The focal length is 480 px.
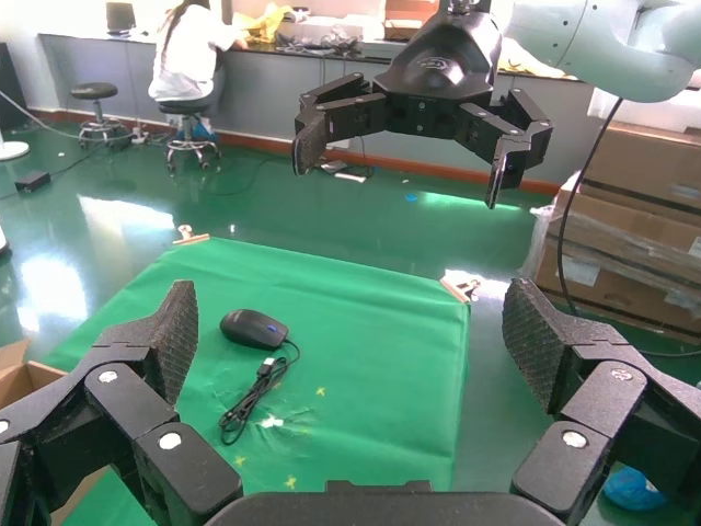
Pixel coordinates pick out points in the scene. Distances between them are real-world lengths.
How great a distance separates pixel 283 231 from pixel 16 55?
3.079m

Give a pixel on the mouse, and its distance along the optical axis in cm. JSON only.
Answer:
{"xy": [252, 328], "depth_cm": 73.5}

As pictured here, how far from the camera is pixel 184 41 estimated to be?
2959 millimetres

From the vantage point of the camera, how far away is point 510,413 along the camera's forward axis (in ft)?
5.108

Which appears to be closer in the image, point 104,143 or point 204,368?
point 204,368

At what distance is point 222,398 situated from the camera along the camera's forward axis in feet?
2.116

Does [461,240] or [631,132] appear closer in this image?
[631,132]

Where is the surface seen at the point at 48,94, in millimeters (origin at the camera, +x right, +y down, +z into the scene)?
(-2581, -1440, 3915)

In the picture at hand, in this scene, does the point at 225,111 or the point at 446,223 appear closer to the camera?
the point at 446,223

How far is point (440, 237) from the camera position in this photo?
2.589 metres

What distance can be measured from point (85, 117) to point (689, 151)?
4211mm

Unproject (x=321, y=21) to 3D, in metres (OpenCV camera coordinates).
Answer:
(-0.191, -1.559, 3.076)

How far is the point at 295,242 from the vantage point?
2.488 meters

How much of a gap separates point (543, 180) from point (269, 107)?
1920 millimetres

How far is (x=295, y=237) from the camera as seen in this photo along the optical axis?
99.67 inches

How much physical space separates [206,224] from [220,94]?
1.365m

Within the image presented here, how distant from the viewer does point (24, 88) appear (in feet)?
12.813

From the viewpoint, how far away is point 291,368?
2.306 feet
